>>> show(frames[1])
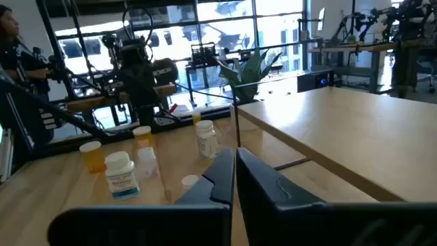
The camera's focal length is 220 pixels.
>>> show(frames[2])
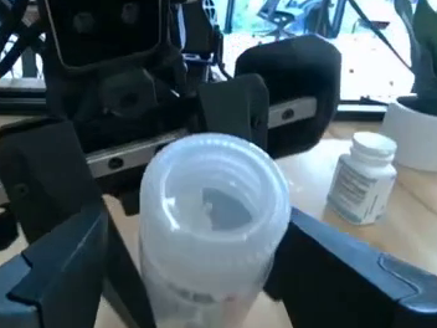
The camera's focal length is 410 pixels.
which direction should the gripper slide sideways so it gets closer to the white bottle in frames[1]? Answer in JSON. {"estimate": "left"}
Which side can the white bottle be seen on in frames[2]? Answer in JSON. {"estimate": "right"}
